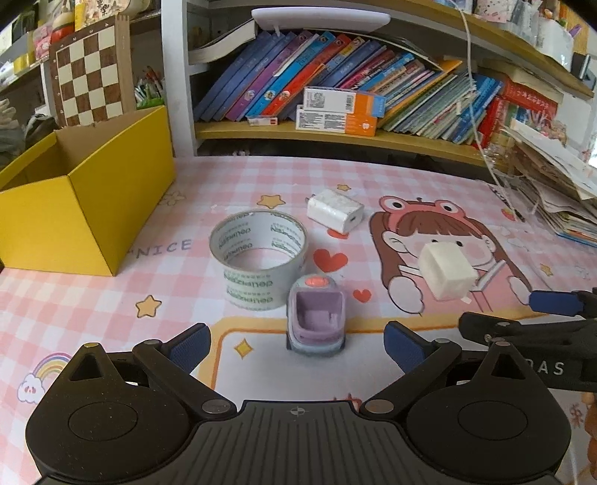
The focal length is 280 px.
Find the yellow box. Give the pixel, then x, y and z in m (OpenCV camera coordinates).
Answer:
(80, 208), at (-0.186, -0.042, 0.180)

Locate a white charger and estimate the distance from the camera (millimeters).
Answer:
(335,210), 294 millimeters

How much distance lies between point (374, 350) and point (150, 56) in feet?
2.697

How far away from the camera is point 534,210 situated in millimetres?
365

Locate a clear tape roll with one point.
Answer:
(258, 257)

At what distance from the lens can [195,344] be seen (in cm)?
12.0

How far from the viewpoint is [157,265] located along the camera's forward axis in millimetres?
255

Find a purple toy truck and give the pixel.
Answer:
(315, 320)

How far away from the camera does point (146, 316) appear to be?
0.688 feet

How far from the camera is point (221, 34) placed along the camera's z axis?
0.507 meters

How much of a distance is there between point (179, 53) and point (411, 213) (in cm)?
44.3

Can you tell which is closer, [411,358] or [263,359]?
[411,358]

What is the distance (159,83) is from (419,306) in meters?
0.714

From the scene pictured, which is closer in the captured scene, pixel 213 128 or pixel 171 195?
pixel 171 195

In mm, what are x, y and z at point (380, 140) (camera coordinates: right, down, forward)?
(149, -217, 464)

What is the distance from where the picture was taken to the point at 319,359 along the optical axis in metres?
0.194

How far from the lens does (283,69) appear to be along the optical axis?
0.433 meters

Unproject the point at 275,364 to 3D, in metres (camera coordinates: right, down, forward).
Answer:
(-0.017, 0.076, 0.189)

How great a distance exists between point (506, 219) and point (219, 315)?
45.5cm

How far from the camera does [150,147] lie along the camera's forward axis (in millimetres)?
296

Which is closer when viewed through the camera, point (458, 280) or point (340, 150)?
point (458, 280)
